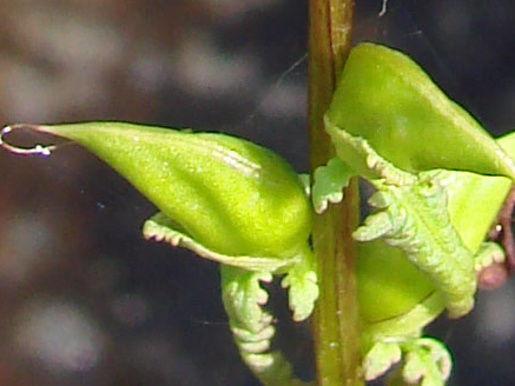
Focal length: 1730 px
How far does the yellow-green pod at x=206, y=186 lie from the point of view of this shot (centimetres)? Estimated at 7.3 cm.
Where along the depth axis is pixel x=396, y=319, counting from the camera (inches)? Close to 3.1 in.
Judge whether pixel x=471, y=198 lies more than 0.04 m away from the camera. Yes
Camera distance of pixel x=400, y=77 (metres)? Roughly 0.069 m from the viewpoint.
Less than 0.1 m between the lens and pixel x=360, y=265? Yes
